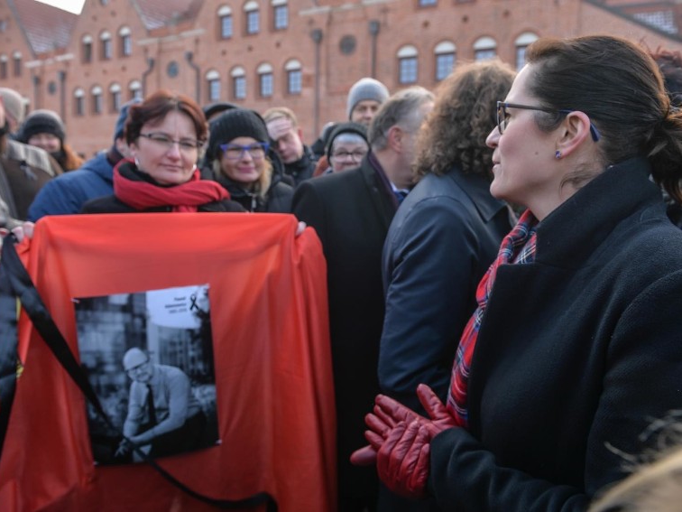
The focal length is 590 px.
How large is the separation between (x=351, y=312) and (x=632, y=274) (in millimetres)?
1796

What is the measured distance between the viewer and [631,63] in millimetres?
1580

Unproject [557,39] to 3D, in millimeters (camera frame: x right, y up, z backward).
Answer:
(608, 607, -1663)

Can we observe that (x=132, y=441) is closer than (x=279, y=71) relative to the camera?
Yes

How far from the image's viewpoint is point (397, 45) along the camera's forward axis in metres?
25.2

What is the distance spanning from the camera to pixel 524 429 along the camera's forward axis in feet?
4.83

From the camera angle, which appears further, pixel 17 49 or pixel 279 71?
pixel 17 49

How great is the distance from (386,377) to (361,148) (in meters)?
2.75

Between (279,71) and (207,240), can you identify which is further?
(279,71)

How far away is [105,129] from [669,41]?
2821 cm

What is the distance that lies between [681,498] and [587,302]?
0.93 meters

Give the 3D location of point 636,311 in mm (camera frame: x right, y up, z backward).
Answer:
(626, -117, -1260)

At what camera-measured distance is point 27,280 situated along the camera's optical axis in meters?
2.36

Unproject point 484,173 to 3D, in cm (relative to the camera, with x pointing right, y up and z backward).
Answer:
(58, 33, -238)

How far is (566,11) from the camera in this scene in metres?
21.5

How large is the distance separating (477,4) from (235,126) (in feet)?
74.1

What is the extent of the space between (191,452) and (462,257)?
146cm

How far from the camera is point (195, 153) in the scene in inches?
124

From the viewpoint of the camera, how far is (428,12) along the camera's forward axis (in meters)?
24.6

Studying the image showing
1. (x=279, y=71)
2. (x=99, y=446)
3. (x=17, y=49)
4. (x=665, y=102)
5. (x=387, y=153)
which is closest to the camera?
(x=665, y=102)

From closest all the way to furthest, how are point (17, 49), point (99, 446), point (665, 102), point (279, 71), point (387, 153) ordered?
point (665, 102), point (99, 446), point (387, 153), point (279, 71), point (17, 49)

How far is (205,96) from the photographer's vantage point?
3061cm

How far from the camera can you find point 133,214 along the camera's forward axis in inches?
106
